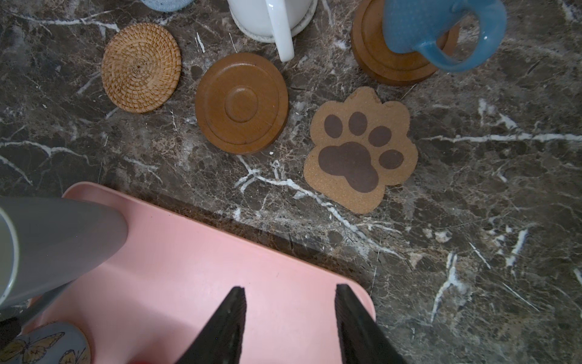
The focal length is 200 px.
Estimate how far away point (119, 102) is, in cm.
25.3
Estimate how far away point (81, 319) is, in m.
0.24
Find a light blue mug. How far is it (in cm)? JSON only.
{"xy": [418, 25], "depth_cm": 16.9}
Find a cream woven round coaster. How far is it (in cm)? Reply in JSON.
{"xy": [302, 28], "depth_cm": 23.3}
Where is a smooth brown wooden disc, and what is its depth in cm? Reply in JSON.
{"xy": [241, 102], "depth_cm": 23.5}
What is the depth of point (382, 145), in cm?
21.7
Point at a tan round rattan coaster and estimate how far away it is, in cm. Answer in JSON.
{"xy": [141, 68], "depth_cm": 25.2}
